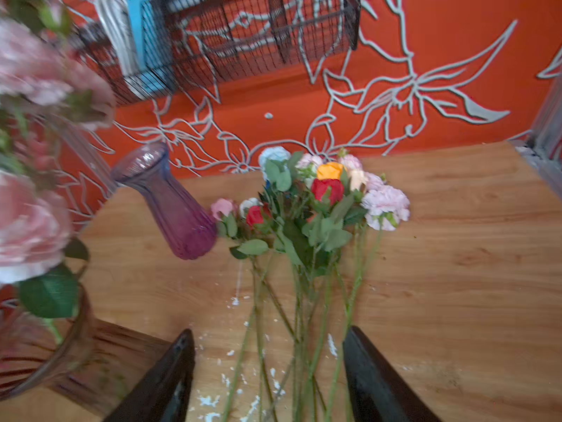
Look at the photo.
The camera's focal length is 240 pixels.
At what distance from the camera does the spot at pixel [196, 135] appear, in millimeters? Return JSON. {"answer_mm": 659}
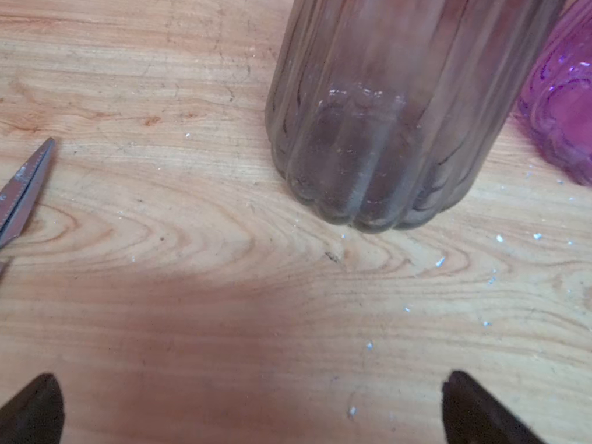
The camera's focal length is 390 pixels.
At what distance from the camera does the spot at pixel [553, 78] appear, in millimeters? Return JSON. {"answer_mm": 205}
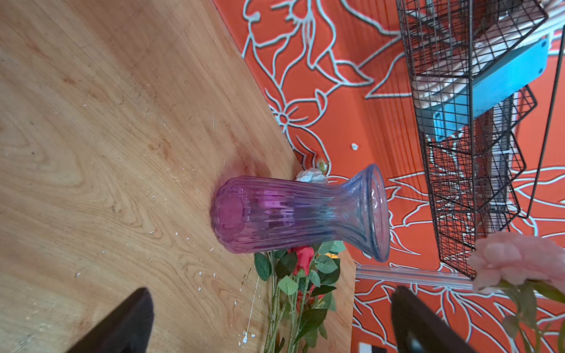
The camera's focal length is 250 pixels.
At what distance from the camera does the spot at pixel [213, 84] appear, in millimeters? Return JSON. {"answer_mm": 389}
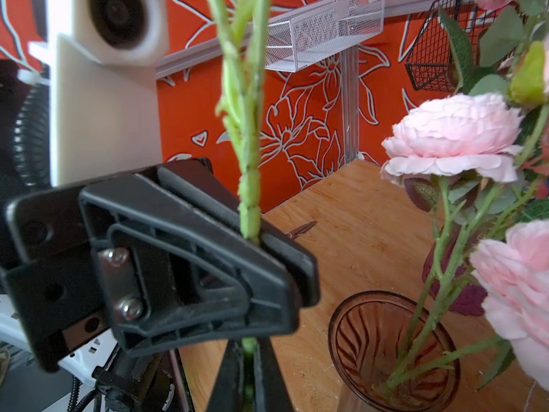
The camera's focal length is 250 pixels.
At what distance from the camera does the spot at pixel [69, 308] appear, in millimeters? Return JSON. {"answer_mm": 91}
